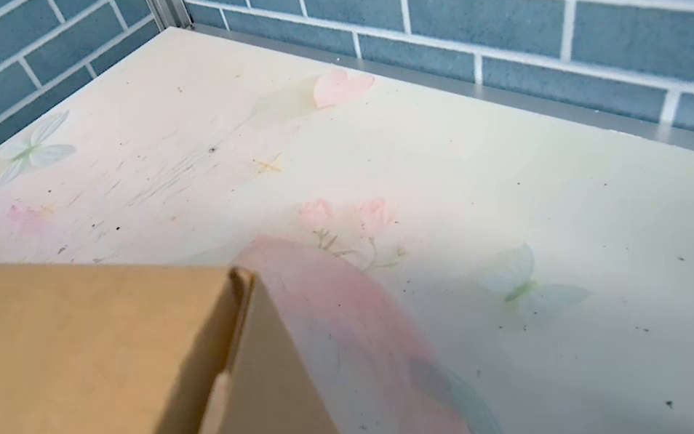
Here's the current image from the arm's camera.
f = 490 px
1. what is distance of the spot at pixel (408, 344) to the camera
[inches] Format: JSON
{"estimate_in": 9.2}
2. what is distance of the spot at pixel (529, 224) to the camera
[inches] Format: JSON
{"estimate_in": 10.6}
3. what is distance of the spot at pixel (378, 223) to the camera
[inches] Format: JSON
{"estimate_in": 11.6}
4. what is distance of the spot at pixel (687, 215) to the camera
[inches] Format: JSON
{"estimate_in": 10.1}
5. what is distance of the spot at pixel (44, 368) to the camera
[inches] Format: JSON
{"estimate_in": 2.5}
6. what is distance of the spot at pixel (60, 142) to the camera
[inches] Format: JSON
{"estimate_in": 18.6}
